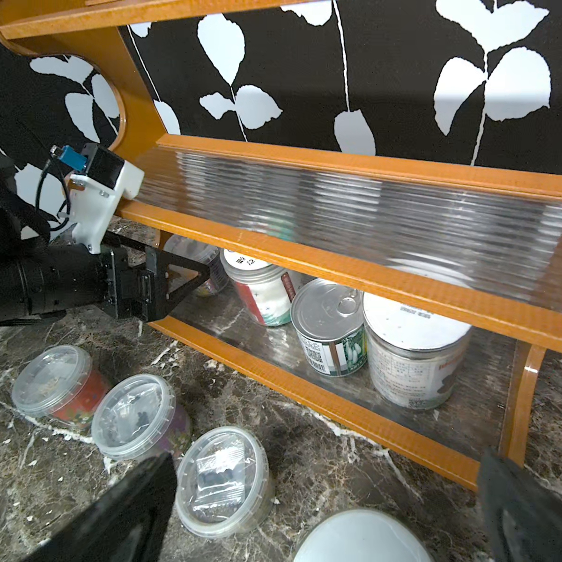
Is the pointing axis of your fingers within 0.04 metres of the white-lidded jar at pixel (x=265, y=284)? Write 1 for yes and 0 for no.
0
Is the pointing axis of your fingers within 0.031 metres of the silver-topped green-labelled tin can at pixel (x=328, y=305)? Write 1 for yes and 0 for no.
0
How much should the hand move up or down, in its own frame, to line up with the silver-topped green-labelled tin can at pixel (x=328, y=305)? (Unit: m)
down: 0.062
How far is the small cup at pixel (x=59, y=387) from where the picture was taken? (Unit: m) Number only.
0.311
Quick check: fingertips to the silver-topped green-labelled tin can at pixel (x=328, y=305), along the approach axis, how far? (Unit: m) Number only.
0.203
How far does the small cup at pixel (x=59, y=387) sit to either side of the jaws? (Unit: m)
left: 0.262
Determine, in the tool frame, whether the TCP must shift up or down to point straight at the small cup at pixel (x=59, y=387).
down
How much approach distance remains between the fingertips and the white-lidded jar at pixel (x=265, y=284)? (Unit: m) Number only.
0.232
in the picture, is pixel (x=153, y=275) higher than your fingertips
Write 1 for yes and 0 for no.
1
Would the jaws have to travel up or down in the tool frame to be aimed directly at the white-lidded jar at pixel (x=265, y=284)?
down
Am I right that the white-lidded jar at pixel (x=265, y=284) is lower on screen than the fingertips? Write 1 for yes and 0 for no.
0
